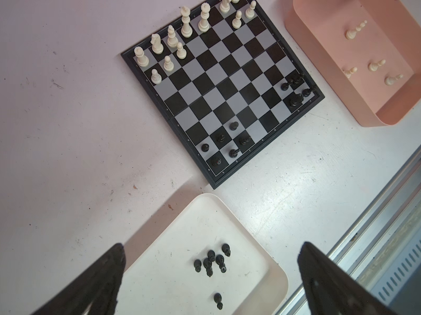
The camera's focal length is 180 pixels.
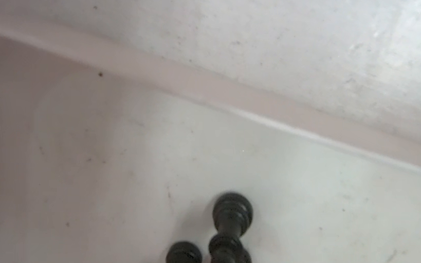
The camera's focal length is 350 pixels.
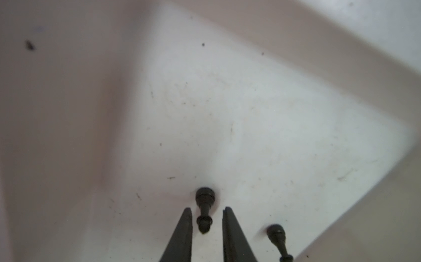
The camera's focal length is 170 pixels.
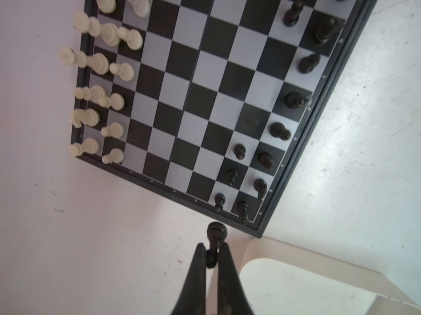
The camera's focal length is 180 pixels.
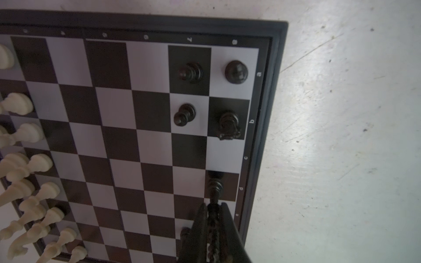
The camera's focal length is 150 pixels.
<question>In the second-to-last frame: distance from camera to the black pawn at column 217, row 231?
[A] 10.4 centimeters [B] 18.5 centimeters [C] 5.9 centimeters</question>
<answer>A</answer>
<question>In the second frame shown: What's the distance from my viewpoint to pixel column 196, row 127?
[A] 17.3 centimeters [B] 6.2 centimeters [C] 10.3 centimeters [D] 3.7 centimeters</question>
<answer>C</answer>
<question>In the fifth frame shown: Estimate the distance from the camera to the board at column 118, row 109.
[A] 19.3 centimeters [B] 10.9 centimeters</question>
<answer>B</answer>
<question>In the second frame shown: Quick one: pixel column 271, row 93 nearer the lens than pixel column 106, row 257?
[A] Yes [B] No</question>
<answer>A</answer>
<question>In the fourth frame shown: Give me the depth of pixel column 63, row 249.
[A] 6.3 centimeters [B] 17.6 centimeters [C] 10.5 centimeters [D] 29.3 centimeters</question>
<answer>D</answer>
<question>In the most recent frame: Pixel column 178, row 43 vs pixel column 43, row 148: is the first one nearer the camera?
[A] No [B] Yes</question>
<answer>B</answer>
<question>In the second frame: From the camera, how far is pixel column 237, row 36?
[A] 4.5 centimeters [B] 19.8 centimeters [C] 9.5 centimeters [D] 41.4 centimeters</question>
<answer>C</answer>
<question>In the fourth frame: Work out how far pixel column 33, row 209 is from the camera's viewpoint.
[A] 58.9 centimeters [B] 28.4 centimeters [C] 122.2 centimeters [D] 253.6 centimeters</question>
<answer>B</answer>
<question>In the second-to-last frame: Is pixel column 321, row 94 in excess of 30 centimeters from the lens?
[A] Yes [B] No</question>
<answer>B</answer>
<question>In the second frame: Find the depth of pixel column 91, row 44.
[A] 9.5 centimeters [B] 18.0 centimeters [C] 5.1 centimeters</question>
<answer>A</answer>
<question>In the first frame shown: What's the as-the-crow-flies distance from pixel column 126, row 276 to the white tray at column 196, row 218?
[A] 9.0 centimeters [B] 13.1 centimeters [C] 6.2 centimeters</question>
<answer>B</answer>
